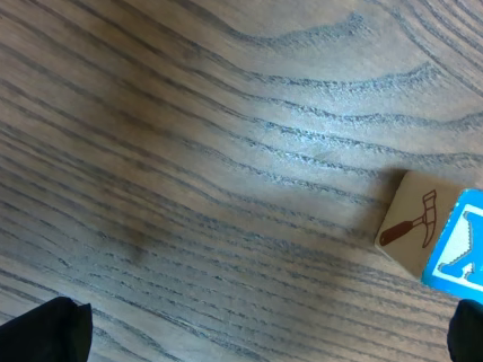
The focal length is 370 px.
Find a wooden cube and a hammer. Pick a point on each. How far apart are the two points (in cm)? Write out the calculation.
Wooden cube: pixel (459, 236), depth ≈ 10.5 cm
Hammer: pixel (396, 232), depth ≈ 12.4 cm
Gap in the image plane ≈ 1.1 cm
Depth gap = 12.4 - 10.5 = 1.9 cm
Total distance = sqrt(gap in the image plane^2 + depth gap^2) = sqrt(1.1^2 + 1.9^2) = 2.2 cm
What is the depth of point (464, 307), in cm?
8.6
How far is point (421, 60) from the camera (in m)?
0.124
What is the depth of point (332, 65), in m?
0.121
